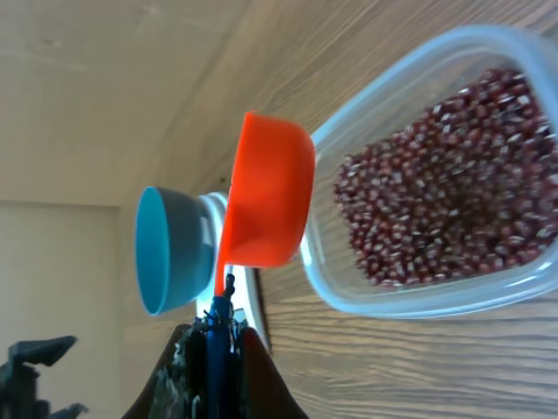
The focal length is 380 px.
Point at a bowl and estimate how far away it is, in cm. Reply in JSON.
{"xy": [476, 48], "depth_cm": 16.0}
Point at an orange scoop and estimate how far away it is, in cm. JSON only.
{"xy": [273, 162], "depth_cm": 13.5}
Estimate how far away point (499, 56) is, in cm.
15.9
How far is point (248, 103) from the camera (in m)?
0.477
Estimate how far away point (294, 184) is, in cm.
13.6
